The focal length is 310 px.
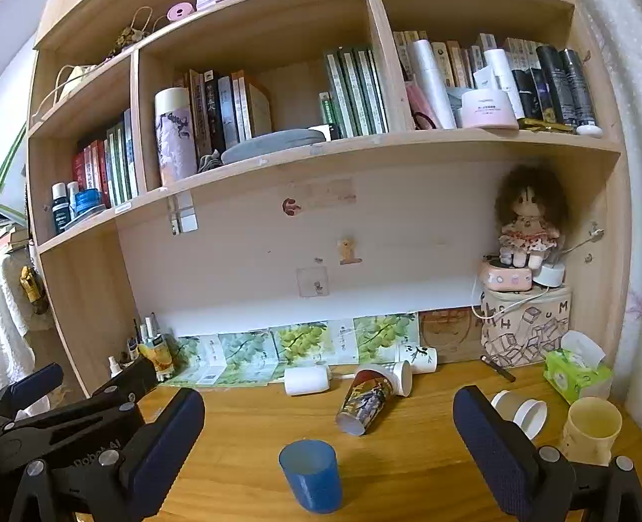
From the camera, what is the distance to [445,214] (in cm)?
64.9

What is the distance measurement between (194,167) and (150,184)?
0.251 ft

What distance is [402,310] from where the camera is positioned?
70.4 cm

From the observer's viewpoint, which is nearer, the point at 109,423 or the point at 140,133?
the point at 109,423

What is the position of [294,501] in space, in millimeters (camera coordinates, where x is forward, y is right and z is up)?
(334, -41, -333)

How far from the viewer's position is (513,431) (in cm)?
7.0

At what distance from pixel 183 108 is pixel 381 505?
2.171ft

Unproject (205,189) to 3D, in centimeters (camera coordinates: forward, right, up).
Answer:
(71.3, -28.5, 18.2)

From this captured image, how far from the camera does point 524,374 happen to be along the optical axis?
0.507 m

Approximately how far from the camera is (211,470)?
40.8 centimetres

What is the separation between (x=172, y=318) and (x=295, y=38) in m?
0.769

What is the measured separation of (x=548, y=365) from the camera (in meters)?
0.453

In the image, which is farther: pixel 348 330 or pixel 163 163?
pixel 348 330

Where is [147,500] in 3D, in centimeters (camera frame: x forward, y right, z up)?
(5.6, -5.0, -6.4)

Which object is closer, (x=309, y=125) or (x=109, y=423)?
(x=109, y=423)

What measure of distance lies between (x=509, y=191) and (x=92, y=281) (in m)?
1.032

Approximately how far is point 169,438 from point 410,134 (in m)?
0.383

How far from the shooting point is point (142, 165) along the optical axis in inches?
16.14

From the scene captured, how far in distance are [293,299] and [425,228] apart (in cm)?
35.4

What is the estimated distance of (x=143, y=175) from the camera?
0.413m

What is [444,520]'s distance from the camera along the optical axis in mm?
256

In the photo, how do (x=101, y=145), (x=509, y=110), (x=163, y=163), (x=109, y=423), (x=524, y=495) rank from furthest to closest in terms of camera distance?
(x=101, y=145) → (x=163, y=163) → (x=509, y=110) → (x=109, y=423) → (x=524, y=495)

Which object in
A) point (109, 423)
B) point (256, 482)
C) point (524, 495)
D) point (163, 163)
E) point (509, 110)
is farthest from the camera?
point (163, 163)
